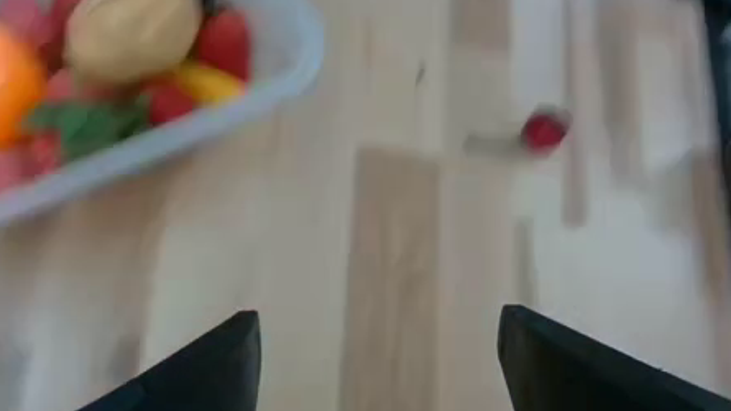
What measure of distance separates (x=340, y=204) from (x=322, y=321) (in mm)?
59

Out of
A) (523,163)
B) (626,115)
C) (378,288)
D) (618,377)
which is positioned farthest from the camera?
(626,115)

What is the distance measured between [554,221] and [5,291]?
0.270 metres

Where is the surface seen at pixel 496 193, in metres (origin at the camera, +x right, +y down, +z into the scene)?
(0.070, -0.006, 0.294)

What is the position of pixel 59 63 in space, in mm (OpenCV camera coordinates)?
(-133, -62, 225)

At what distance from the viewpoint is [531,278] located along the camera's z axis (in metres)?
0.284

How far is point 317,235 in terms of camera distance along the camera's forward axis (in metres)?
0.257

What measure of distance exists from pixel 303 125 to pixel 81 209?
11.3 centimetres

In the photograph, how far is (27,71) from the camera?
7.87 inches

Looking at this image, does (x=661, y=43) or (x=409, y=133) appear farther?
(x=661, y=43)

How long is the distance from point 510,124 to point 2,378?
0.278 m

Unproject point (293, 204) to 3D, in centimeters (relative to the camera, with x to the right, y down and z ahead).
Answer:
(-3.6, 0.0, 25.9)

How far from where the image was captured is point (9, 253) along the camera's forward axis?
0.706ft

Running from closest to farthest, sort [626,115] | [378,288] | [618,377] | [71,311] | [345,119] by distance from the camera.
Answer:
[618,377]
[71,311]
[378,288]
[345,119]
[626,115]

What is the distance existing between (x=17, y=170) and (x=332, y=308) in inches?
5.67

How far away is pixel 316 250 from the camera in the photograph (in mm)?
255

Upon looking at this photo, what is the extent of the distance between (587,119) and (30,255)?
0.305 metres

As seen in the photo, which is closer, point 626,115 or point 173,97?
point 173,97

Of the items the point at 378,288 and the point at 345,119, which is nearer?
the point at 378,288

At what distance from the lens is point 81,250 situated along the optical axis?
0.735 feet

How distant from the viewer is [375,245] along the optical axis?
26.4cm

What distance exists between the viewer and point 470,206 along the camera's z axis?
0.940ft

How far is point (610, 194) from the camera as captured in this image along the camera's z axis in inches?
12.41
